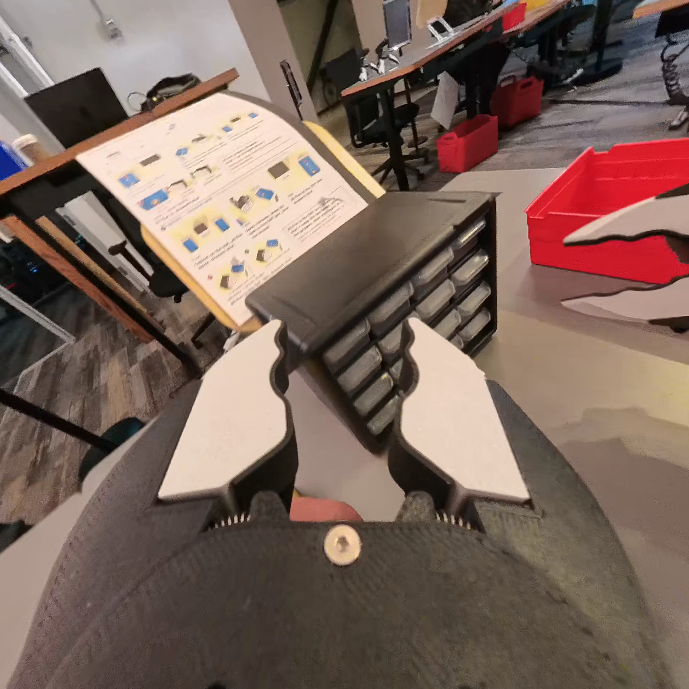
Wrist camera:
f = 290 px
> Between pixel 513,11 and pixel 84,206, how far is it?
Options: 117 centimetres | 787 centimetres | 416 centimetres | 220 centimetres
416 centimetres
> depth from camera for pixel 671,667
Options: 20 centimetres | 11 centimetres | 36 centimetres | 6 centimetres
20 centimetres
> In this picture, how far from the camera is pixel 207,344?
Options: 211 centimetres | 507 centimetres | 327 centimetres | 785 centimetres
211 centimetres
